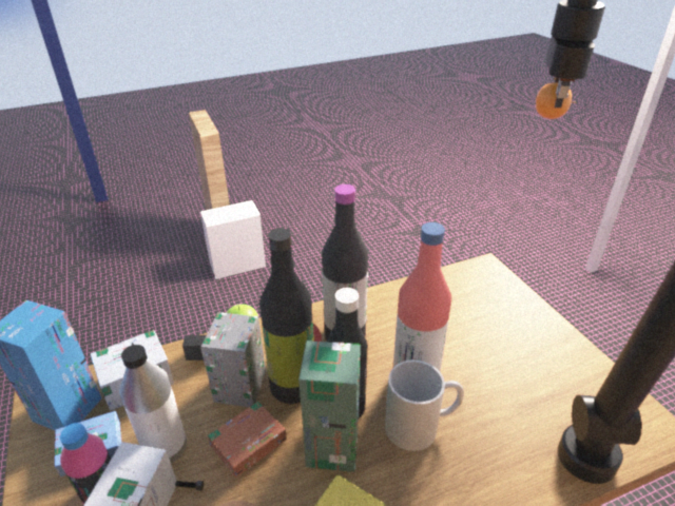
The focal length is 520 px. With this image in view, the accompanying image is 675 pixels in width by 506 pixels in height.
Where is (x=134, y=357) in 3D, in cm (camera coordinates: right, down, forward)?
(-25.3, 13.1, 64.5)

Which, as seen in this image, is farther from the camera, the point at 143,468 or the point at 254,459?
the point at 254,459

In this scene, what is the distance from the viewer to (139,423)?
68.6 centimetres

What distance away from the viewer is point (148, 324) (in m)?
2.260

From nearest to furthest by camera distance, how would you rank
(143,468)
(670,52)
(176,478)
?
(143,468) < (176,478) < (670,52)

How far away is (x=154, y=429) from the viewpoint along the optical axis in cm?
69.7

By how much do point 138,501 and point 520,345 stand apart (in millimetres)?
656

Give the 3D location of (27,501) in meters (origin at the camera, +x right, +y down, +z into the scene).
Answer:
(-0.423, 0.340, 0.702)

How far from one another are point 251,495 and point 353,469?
14.5cm

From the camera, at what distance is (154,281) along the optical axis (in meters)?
2.494

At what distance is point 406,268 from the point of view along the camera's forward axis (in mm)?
2568

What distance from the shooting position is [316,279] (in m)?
2.500

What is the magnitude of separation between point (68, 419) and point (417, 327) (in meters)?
0.539

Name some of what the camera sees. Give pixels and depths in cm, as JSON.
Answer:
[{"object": "bottle", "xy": [285, 319], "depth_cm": 72.5}, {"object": "box", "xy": [330, 405], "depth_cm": 65.6}]

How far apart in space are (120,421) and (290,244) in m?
0.407

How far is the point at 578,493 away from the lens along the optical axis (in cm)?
71.5

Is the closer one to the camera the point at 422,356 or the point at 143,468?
the point at 143,468

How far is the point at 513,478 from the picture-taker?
2.405ft
